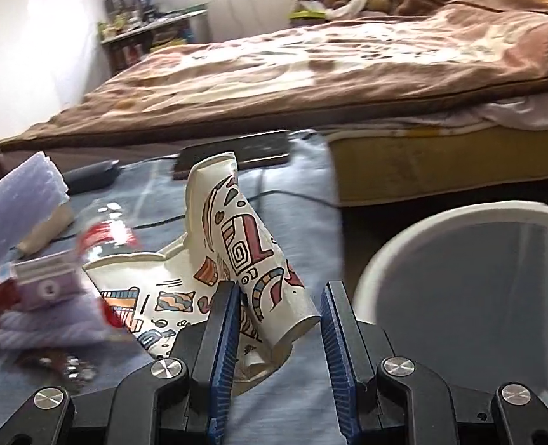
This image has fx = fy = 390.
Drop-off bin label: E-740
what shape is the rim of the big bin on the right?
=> Round, curved rim
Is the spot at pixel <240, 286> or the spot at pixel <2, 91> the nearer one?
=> spot at pixel <240, 286>
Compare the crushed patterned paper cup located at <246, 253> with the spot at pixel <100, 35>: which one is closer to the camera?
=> crushed patterned paper cup located at <246, 253>
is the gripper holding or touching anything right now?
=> It looks to have a crumpled cream paper item with a printed pattern between its fingers, though it's not clear how firmly it's gripped.
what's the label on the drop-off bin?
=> The drop-off bin label is E-740.
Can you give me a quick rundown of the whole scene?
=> A two-finger black gripper is in front of a low surface covered in blue-grey cloth, with a crumpled patterned paper item, a dark phone-like object and assorted clutter on the left. A round container with a pale rim sits on the right. Behind it all is a bed with a brown and cream patterned cover.
